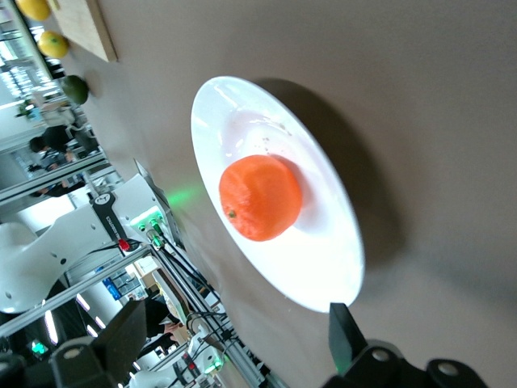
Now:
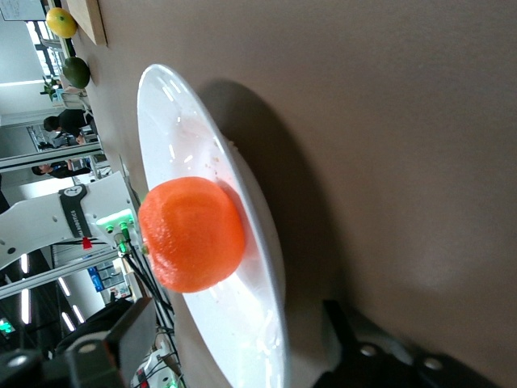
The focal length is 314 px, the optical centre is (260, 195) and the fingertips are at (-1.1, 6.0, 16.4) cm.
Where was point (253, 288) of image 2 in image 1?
[312, 229]
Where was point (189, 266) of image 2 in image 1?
[270, 217]
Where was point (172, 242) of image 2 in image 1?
[256, 202]
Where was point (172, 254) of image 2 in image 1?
[257, 210]
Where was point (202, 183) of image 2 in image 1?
[263, 158]
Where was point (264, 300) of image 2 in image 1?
[327, 231]
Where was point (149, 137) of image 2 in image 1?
[199, 133]
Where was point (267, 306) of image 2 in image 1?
[333, 232]
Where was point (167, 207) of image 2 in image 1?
[247, 178]
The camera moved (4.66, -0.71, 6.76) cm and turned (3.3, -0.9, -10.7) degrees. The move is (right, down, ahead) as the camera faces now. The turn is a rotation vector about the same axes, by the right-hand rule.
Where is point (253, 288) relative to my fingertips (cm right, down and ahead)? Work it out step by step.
In image 1: (312, 229)
Lens distortion: small
Without the rotation = (312, 229) rotated by (-3.3, 0.9, 10.7) degrees = (309, 257)
Shift in x = 309 - 253 = 56 px
Pixels from centre = 309 - 260 = 49 px
Depth = (focal length * move right - pixels from centre * move ahead) / shift = (314 * 4.66 - 49 * 6.76) / 56 = (1463.24 - 331.24) / 56 = 1132 / 56 = 20.2 cm
Right of the camera = (x - centre x) * depth / focal length = (253 - 260) * 20.2 / 314 = -0.5 cm
Down from the camera = (y - centre y) * depth / focal length = (288 - 195) * 20.2 / 314 = 6.0 cm
From the fingertips = (right, down, depth) - fingertips = (-0.5, 6.0, 20.2) - (-1.1, 6.0, 16.4) = (0.6, 0.0, 3.8) cm
Would closing now pinch that exact spot? no
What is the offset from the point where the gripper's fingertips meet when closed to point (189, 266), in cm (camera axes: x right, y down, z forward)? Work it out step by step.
In image 1: (270, 217)
Lens distortion: small
Without the rotation = (270, 217) rotated by (-3.3, 0.9, 10.7) degrees = (269, 237)
Shift in x = 269 - 189 = 80 px
Pixels from centre = 269 - 260 = 9 px
Depth = (focal length * move right - pixels from centre * move ahead) / shift = (314 * 4.66 - 9 * 6.76) / 80 = (1463.24 - 60.84) / 80 = 1402.4 / 80 = 17.5 cm
Right of the camera = (x - centre x) * depth / focal length = (189 - 260) * 17.5 / 314 = -4.0 cm
Down from the camera = (y - centre y) * depth / focal length = (266 - 195) * 17.5 / 314 = 4.0 cm
From the fingertips = (right, down, depth) - fingertips = (-4.0, 4.0, 17.5) - (-1.1, 6.0, 16.4) = (-2.9, -2.0, 1.1) cm
Would closing now pinch that exact spot? no
